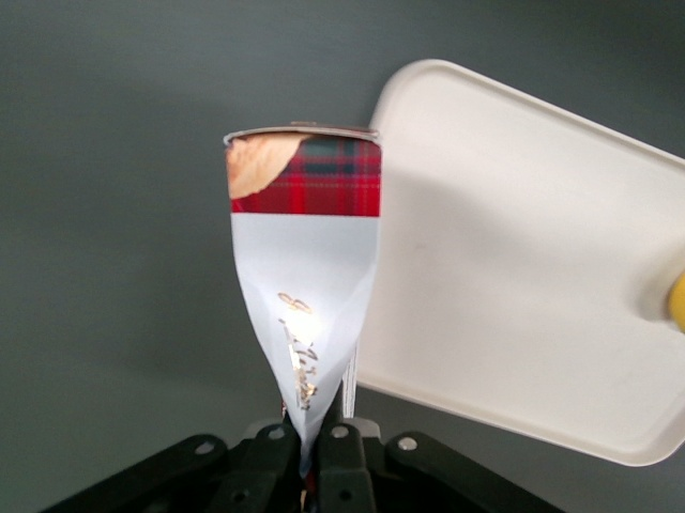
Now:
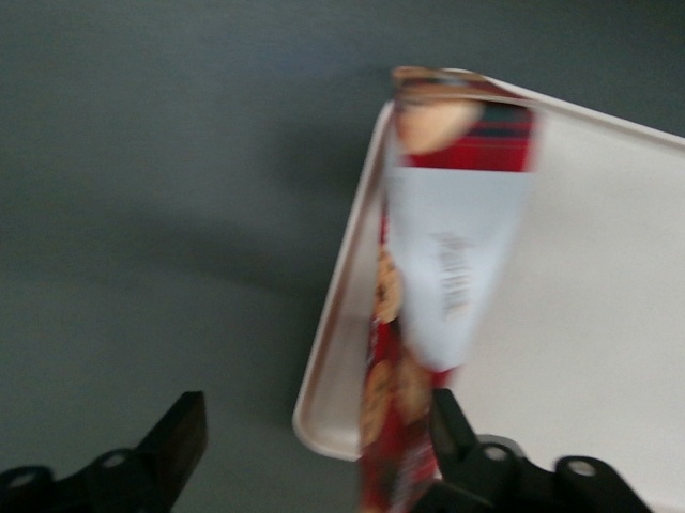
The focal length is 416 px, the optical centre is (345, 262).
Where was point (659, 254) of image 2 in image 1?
[587, 217]
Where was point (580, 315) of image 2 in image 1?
[527, 263]
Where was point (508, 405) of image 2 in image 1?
[469, 338]
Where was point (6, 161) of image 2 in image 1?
[97, 101]
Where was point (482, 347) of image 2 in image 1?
[450, 284]
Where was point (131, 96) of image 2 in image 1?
[200, 59]
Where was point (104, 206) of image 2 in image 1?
[166, 143]
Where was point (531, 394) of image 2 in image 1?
[487, 330]
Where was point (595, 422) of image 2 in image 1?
[537, 359]
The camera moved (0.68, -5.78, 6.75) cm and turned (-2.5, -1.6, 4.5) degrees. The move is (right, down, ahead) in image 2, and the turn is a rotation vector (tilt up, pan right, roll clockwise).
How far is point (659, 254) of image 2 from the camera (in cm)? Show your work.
Match in image 1: (587, 217)
Lens distortion: small
Without the rotation = (587, 217) rotated by (2.5, 1.6, -4.5) degrees = (599, 178)
Disparity in y = 178 − 254 = -76 px
Pixels from centre = 178 − 262 = -84 px
Depth = (focal length × move down − pixels from centre × move ahead) / disparity = (416 × (-5.78) − (-84) × 6.75) / (-76) = (-2404.48 − (-567)) / (-76) = -1837.48 / (-76) = 24.2 cm
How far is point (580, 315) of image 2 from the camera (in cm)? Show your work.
Match in image 1: (527, 263)
Lens distortion: small
Without the rotation = (527, 263) rotated by (2.5, 1.6, -4.5) degrees = (540, 230)
Disparity in y = 230 − 315 = -85 px
Pixels from centre = 230 − 262 = -32 px
Depth = (focal length × move down − pixels from centre × move ahead) / disparity = (416 × (-5.78) − (-32) × 6.75) / (-85) = (-2404.48 − (-216)) / (-85) = -2188.48 / (-85) = 25.7 cm
